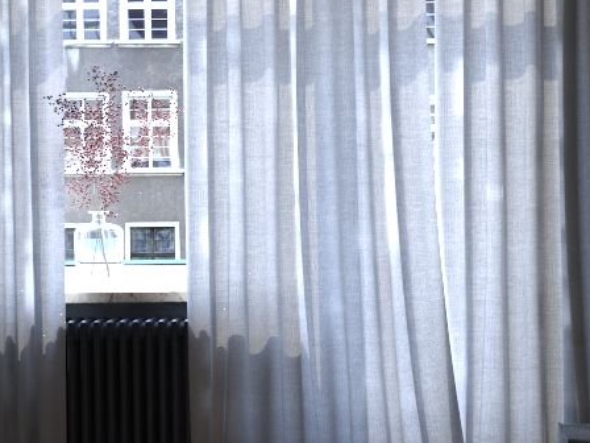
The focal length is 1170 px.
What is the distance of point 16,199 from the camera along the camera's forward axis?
13.7 feet

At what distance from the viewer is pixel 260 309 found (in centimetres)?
414

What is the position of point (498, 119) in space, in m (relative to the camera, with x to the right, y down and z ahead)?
(0.72, -0.36, 4.08)

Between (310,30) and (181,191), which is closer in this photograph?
(310,30)

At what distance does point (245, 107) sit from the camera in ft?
13.5

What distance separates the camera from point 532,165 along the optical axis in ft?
13.4

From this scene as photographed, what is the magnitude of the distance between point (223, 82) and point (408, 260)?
0.90m

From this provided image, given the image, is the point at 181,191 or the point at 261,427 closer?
the point at 261,427

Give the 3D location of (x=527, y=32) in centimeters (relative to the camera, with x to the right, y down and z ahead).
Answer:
(82, -67, 406)

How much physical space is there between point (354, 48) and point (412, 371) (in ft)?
3.77

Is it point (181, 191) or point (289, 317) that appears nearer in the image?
point (289, 317)

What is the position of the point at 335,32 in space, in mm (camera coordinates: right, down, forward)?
(141, -663, 4081)

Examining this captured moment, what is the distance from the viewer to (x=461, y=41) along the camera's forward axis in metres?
4.07

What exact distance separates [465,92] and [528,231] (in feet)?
1.77

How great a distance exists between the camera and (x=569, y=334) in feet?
13.4

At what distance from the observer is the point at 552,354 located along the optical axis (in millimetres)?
4063

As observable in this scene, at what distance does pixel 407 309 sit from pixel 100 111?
127 centimetres

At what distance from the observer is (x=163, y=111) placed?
457cm

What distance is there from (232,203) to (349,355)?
2.22 feet

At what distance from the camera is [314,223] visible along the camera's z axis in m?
4.10

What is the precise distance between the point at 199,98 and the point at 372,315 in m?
0.98
